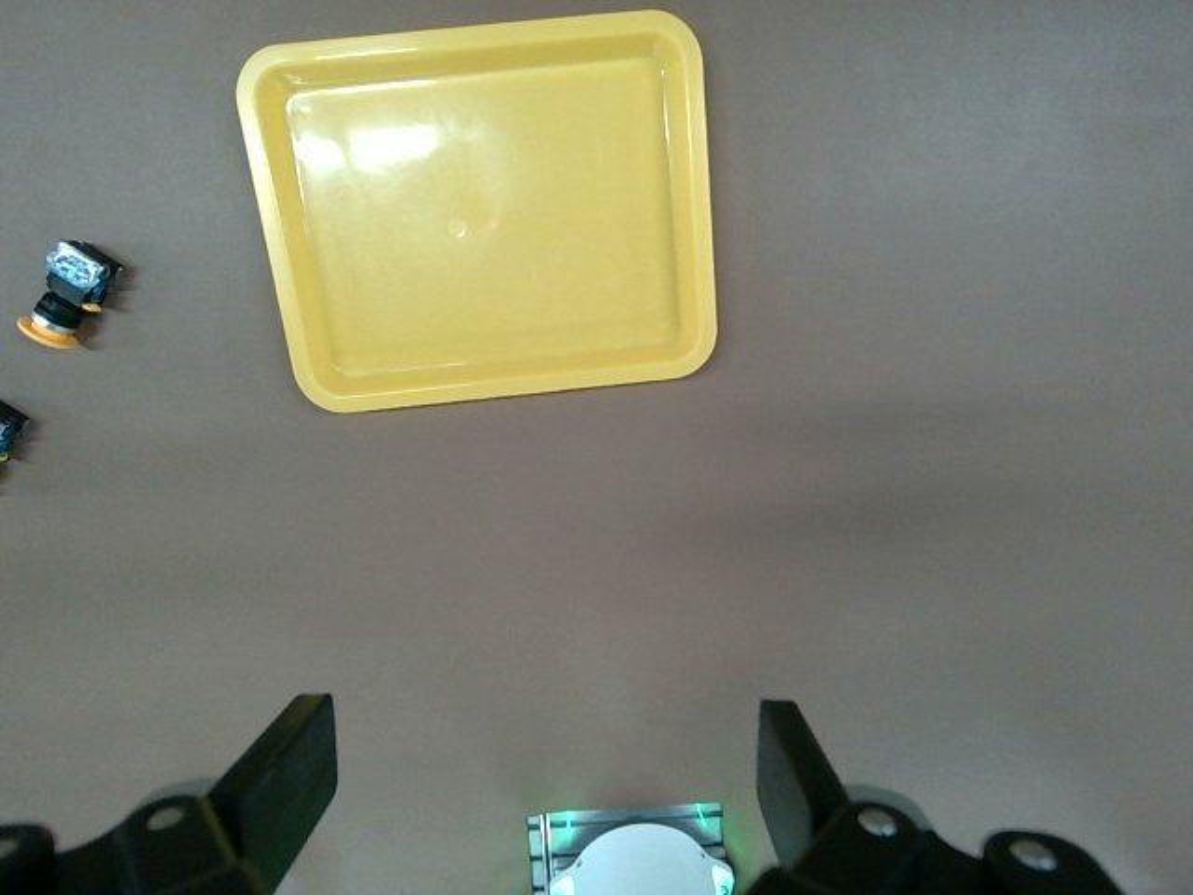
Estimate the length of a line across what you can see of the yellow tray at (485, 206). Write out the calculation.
Actual size ≈ 33.8 cm
Edges: (266, 233), (711, 190)
Size in pixels = √((711 - 266)² + (233 - 190)²) = 447 px
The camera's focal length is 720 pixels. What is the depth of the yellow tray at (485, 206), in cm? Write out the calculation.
Distance = focal length · actual size / size in pixels = 720 · 33.8 / 447 = 54.4 cm
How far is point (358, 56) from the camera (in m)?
0.511
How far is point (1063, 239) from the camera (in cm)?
58.7
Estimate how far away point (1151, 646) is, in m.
0.693
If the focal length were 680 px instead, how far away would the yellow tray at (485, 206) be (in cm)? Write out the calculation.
Distance = focal length · actual size / size in pixels = 680 · 33.8 / 447 = 51.4 cm
